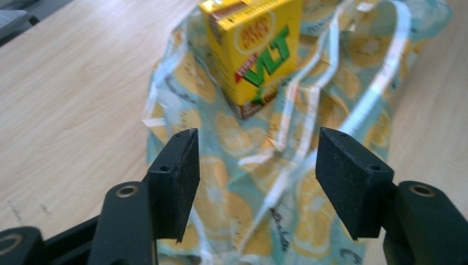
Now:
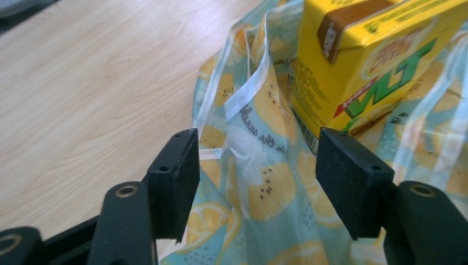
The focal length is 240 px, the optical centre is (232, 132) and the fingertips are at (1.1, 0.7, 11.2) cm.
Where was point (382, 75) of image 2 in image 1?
[261, 51]
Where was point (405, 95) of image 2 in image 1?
[293, 68]
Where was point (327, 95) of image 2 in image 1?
[227, 68]
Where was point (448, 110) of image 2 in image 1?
[320, 74]
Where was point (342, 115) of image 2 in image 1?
[244, 83]
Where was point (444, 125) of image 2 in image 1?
[313, 83]
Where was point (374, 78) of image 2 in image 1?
[255, 53]
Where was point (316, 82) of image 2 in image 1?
[221, 60]
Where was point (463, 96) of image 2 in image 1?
[330, 64]
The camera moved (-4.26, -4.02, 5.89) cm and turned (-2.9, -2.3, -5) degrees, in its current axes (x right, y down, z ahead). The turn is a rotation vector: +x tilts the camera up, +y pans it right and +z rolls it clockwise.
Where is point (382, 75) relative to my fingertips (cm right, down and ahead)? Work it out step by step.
In image 1: (261, 51)
Lens distortion: small
Without the rotation = (261, 51) rotated by (2.9, 2.3, 5) degrees = (279, 40)
Parallax in x = 279 - 382 = -103 px
Pixels from centre = 279 - 232 = 47 px
Depth = (focal length * move right - pixels from centre * move ahead) / parallax = (240 * (-4.26) - 47 * 5.89) / (-103) = (-1022.4 - 276.83) / (-103) = -1299.23 / (-103) = 12.6 cm
Right of the camera = (x - centre x) * depth / focal length = (382 - 232) * 12.6 / 240 = 7.9 cm
Down from the camera = (y - centre y) * depth / focal length = (75 - 132) * 12.6 / 240 = -3.0 cm
Offset = (right, down, depth) - fingertips = (7.9, -3.0, 12.6) - (1.1, 0.7, 11.2) = (6.8, -3.7, 1.4) cm
Between the fingers? no
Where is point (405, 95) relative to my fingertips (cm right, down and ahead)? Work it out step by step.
In image 1: (293, 68)
Lens distortion: small
Without the rotation = (293, 68) rotated by (2.9, 2.3, 5) degrees = (310, 60)
Parallax in x = 310 - 405 = -95 px
Pixels from centre = 310 - 232 = 78 px
Depth = (focal length * move right - pixels from centre * move ahead) / parallax = (240 * (-4.26) - 78 * 5.89) / (-95) = (-1022.4 - 459.42) / (-95) = -1481.82 / (-95) = 15.6 cm
Right of the camera: about 11.4 cm
Down from the camera: about -2.4 cm
Offset = (right, down, depth) - fingertips = (11.4, -2.4, 15.6) - (1.1, 0.7, 11.2) = (10.3, -3.1, 4.4) cm
Between the fingers? no
